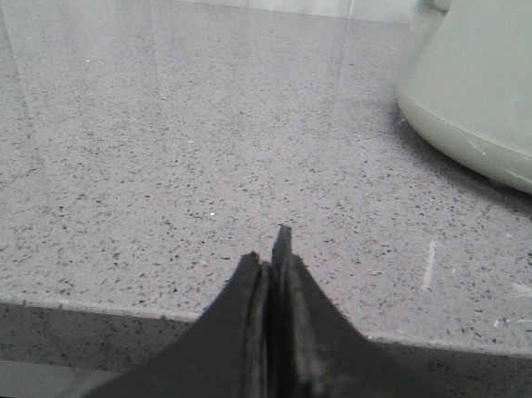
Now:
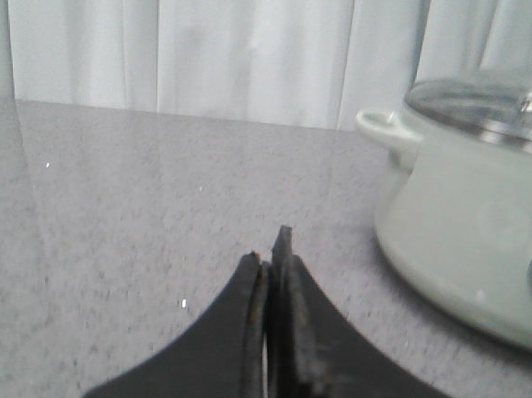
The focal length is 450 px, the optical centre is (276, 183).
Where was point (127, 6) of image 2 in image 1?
out of view
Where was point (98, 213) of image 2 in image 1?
[86, 82]
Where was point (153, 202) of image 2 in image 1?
[147, 75]
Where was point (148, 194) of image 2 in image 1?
[142, 67]
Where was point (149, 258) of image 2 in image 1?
[144, 123]
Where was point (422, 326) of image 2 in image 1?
[447, 189]
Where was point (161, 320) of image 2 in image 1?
[158, 176]
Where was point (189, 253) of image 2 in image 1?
[188, 120]
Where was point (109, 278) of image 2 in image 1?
[100, 139]
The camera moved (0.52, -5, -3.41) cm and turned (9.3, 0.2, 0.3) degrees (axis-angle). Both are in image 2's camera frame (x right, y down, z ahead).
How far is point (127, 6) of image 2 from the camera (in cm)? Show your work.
Match in image 1: out of view, so can't triangulate
Depth ≈ 72.3 cm
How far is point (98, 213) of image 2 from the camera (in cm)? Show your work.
Match in image 1: (86, 82)
Lens distortion: small
Without the rotation = (86, 82) rotated by (-9.3, -0.2, -0.3) degrees = (88, 158)
Disparity in y = 158 − 213 = -55 px
Pixels from centre = 158 − 183 = -25 px
Depth = (focal length × move down − pixels from centre × move ahead) ÷ disparity = (450 × (-5) − (-25) × (-3.41)) ÷ (-55) = (-2250 − 85.25) ÷ (-55) = -2335.25 ÷ (-55) = 42.5 cm
